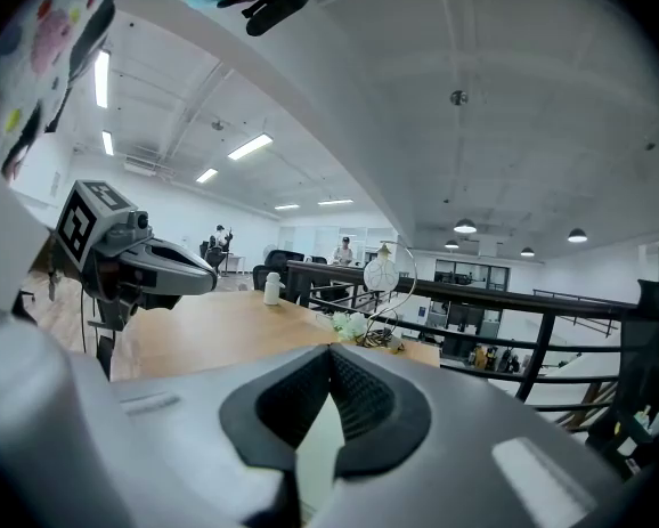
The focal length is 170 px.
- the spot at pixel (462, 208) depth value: 4.3m
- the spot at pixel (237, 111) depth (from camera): 2.4m
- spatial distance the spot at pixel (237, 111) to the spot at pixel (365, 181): 3.0m
